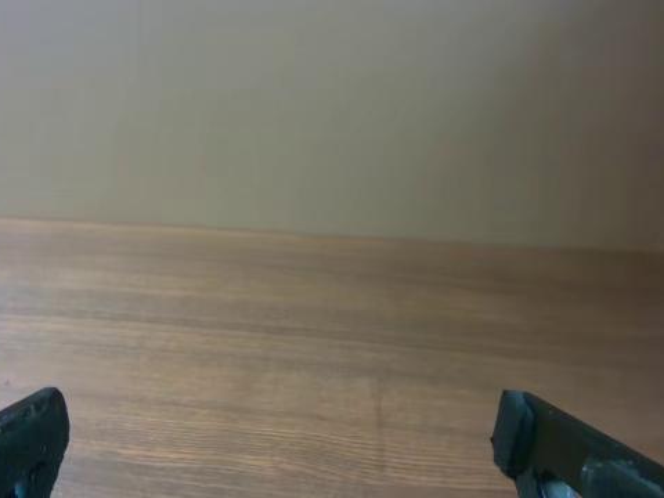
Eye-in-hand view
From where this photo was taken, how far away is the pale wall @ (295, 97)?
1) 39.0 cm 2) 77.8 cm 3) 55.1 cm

3

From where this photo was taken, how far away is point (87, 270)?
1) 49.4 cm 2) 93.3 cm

1

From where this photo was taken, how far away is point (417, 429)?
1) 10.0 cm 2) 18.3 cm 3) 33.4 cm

3

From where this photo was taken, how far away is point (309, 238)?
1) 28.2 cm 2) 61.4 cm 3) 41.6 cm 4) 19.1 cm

2

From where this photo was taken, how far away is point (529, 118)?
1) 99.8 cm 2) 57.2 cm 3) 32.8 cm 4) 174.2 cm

2

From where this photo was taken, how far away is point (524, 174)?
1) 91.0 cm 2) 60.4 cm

2

